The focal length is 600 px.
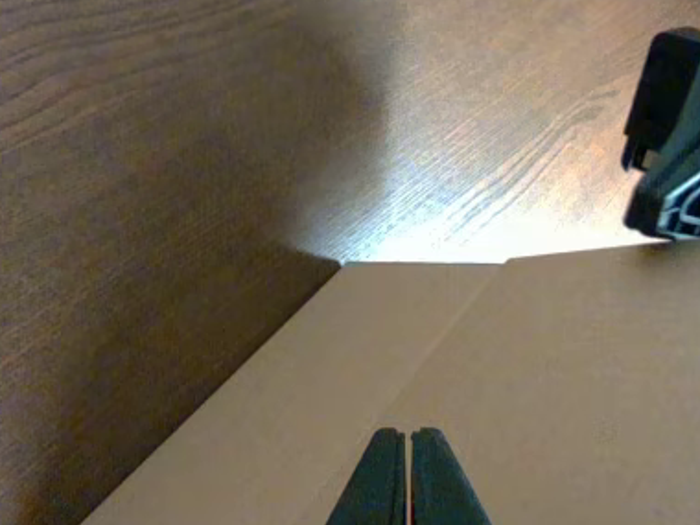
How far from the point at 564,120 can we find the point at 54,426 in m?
0.39

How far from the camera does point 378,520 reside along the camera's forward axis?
66 millimetres

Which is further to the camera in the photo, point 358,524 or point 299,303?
point 299,303

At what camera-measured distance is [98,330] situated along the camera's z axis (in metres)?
0.24

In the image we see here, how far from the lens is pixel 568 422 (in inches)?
5.42

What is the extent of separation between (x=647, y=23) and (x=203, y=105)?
493 millimetres

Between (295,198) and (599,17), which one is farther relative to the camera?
(599,17)

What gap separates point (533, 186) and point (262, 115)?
22.4 centimetres

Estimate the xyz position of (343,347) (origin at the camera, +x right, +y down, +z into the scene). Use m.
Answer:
(-0.002, 0.033, 0.236)

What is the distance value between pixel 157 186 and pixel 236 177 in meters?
0.04

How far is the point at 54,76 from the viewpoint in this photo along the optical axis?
0.23m

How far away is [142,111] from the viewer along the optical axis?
249 mm

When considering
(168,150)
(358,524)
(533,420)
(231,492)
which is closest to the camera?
(358,524)

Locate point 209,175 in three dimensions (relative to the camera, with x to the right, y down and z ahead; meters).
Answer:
(-0.060, -0.038, 0.267)

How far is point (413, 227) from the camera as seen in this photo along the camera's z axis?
13.63 inches

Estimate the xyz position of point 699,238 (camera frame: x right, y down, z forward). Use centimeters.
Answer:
(10.7, -0.7, 17.2)

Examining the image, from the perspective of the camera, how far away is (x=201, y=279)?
0.27 m

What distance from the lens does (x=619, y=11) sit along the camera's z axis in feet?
1.70

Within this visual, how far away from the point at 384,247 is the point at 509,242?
0.385 feet

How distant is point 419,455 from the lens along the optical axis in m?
0.08

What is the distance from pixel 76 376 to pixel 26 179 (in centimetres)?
7.4

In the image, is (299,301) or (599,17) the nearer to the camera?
(299,301)

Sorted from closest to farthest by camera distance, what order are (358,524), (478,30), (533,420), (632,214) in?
(358,524) < (533,420) < (632,214) < (478,30)
